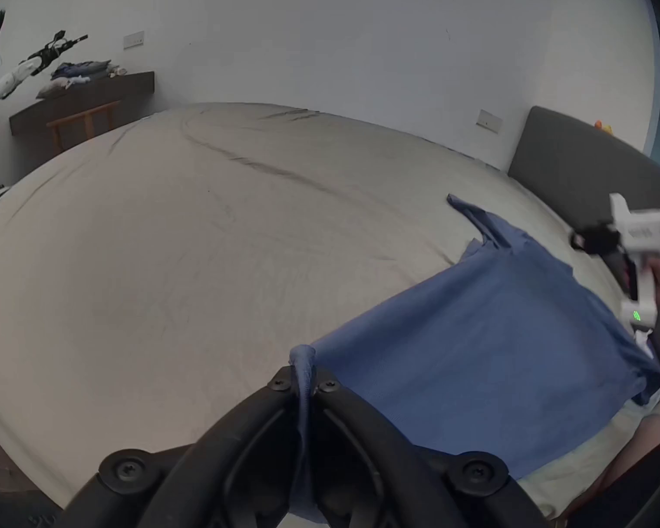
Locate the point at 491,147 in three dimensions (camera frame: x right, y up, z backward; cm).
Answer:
(100.2, 69.2, -120.2)

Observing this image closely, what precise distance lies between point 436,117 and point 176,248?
1.419 m

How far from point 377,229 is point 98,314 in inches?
13.63

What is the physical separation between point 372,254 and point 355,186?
198mm

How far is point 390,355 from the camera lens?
182 mm

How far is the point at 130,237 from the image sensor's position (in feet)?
0.761

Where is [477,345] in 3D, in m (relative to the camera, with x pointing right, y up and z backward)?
(0.145, -0.078, -0.206)

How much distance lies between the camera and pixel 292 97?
1103mm

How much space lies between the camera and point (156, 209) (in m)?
0.280

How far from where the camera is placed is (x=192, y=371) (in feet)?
0.493

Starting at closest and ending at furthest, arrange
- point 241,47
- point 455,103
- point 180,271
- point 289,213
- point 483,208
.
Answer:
point 180,271 < point 289,213 < point 483,208 < point 241,47 < point 455,103

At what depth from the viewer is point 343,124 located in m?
0.968

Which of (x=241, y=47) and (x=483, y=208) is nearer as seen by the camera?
(x=483, y=208)

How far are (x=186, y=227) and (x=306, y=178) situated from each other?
23.7 cm

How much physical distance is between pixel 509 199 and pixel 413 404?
2.865ft

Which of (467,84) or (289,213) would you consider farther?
(467,84)

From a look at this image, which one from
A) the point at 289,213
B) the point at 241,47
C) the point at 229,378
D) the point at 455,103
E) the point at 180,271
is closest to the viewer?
the point at 229,378

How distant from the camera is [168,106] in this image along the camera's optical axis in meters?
1.068

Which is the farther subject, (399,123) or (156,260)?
(399,123)

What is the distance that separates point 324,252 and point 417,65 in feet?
4.279

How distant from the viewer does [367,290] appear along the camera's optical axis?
9.78 inches

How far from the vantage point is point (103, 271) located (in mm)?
186

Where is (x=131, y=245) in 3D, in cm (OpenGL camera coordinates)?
(-22.8, 2.1, -22.3)
